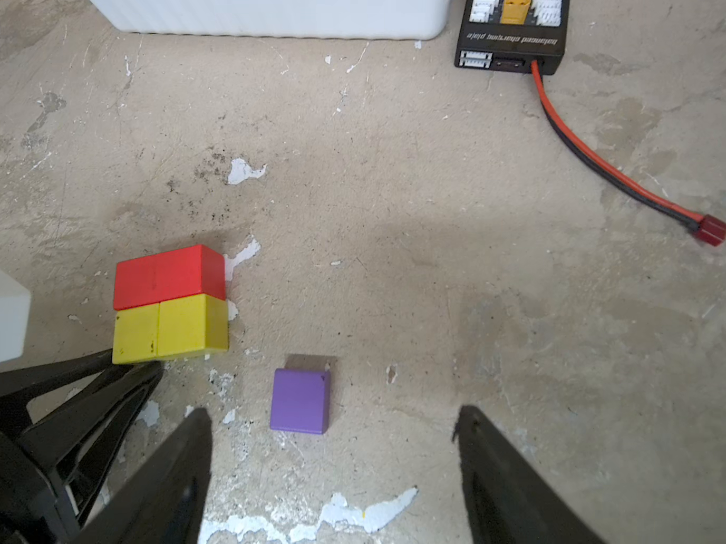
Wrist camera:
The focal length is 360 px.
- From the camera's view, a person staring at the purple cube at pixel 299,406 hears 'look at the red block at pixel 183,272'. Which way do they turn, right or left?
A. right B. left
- B.
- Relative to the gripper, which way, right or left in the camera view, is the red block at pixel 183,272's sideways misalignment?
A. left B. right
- A.
